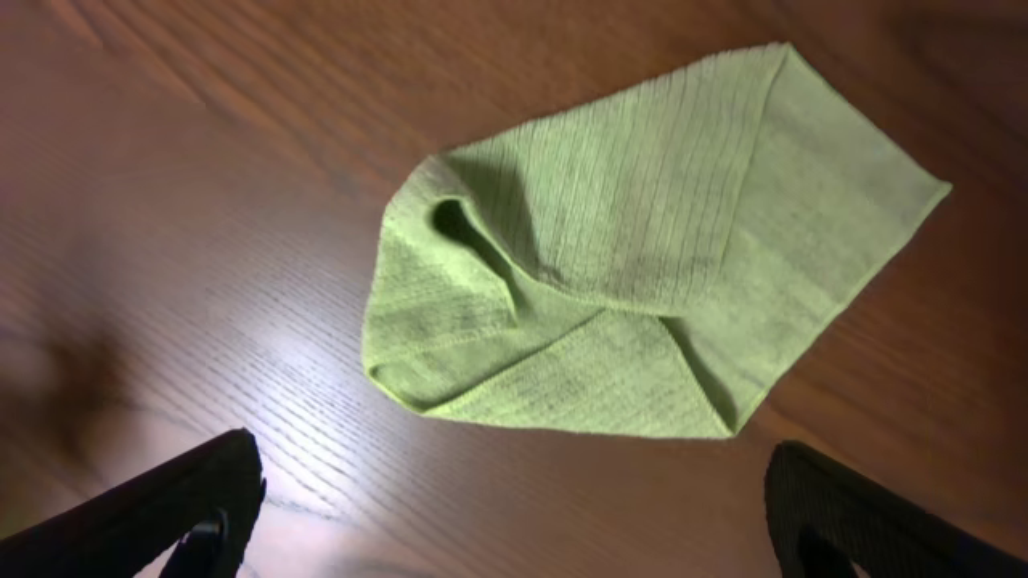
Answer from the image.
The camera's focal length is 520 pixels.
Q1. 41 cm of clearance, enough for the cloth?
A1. yes

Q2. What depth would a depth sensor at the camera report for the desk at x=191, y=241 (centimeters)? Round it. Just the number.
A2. 32

